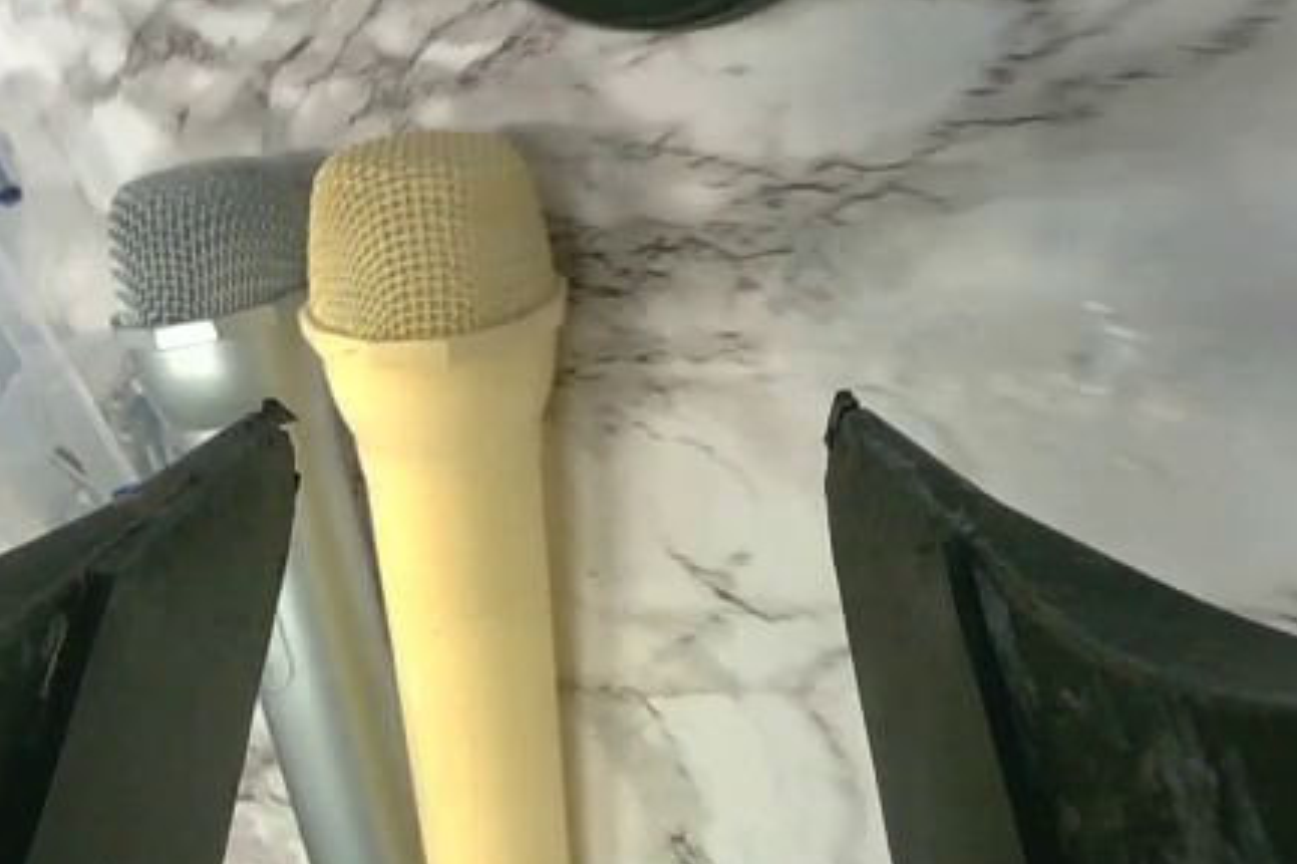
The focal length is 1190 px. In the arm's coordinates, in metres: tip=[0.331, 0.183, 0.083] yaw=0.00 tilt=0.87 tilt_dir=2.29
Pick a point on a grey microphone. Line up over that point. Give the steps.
Grey microphone: at (209, 233)
Going straight down, the gripper lands at: (828, 311)
Error right in the image ≈ -0.125 m
Error up in the image ≈ 0.005 m
Image right, in the arm's axes = (cos(yaw), sin(yaw)) = (cos(0.00), sin(0.00)) = (1.000, 0.000)
Image up, in the arm's axes = (-sin(yaw), cos(yaw)) = (0.000, 1.000)
Move = error right × image right + error up × image up = -0.125 × (1.000, 0.000) + 0.005 × (0.000, 1.000) = (-0.125, 0.005) m
New position = tip + move = (0.331, 0.183) + (-0.125, 0.005) = (0.206, 0.188) m
Length of the move = √((-0.125)² + 0.005²) = 0.125 m
Lined up before the move (within 0.02 m)? 0.125 ≥ 0.02, so no
